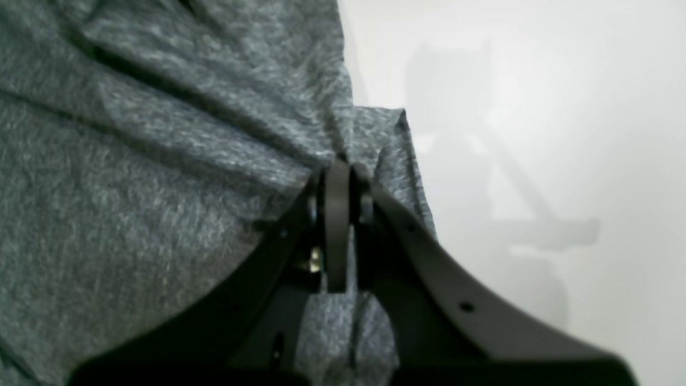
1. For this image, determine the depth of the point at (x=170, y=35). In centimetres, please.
About 12.5 centimetres
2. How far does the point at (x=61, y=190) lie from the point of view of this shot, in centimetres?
About 12.4 centimetres
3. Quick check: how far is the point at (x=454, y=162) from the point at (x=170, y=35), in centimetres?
About 13.8 centimetres
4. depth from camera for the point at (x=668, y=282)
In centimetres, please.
About 14.0 centimetres
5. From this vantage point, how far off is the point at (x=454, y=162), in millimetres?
About 145 millimetres
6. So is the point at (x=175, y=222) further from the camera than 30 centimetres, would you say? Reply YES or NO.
NO
